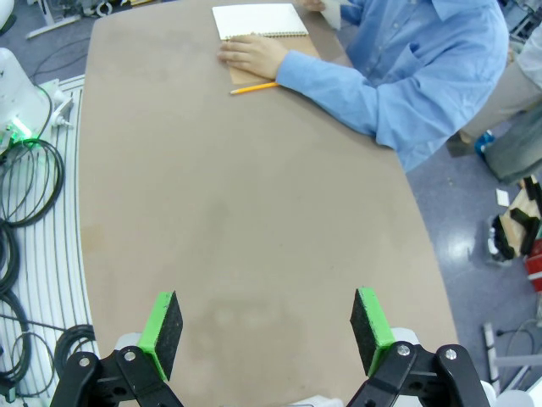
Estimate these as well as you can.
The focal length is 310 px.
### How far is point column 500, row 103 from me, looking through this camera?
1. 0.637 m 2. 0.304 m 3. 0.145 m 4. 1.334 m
4

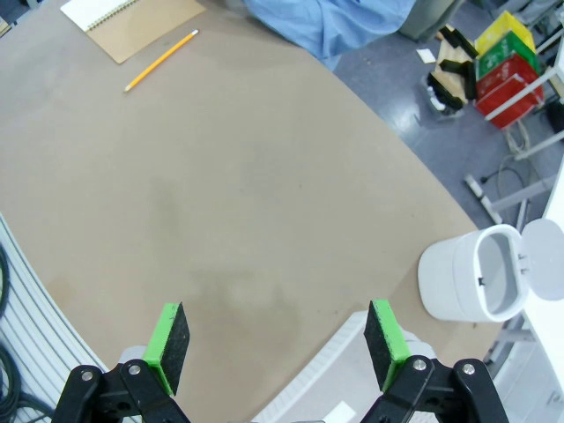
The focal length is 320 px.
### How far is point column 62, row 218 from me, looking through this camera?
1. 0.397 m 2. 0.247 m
1

